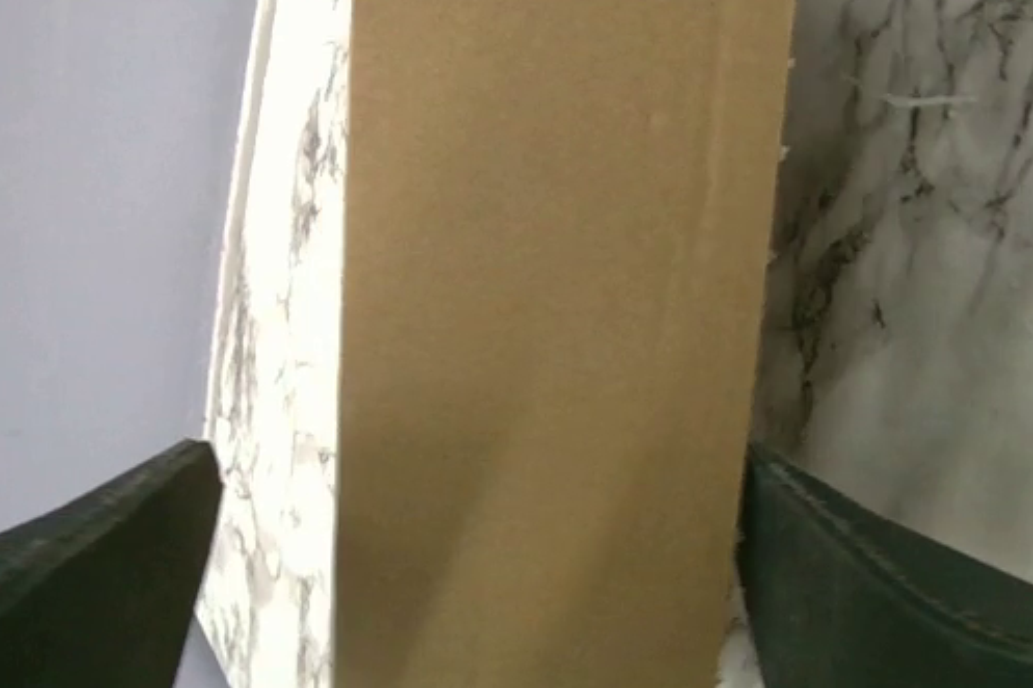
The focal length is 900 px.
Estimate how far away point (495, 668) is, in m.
0.137
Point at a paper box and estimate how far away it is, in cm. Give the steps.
Position in the image: (560, 358)
Edges: (344, 326), (755, 341)
Span in the image = √((755 − 344)² + (341 − 326)²) = 411 px
Physical span ≈ 5.9 cm
Depth = focal length × physical span ÷ span in the image = 900 × 5.9 ÷ 411 = 12.9 cm
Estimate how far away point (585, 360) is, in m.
0.130
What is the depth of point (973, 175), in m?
0.221
